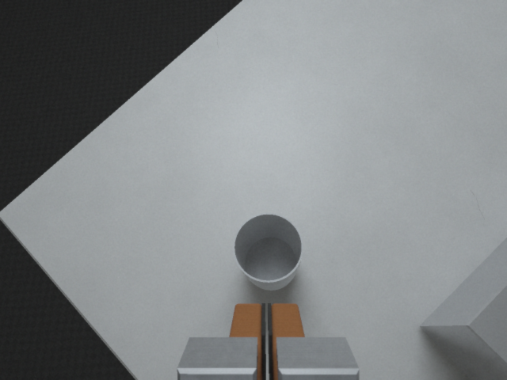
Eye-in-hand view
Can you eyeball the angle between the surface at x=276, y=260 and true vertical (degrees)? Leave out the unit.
90
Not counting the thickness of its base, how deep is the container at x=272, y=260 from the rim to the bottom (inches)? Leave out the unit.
2.0
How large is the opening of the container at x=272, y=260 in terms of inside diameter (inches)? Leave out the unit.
1.5
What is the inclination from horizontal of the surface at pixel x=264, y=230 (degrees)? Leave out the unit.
88
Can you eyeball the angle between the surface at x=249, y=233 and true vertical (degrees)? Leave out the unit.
1
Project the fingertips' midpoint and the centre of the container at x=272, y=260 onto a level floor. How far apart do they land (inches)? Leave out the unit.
1.7
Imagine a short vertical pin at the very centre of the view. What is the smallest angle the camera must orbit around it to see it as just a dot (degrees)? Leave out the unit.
23
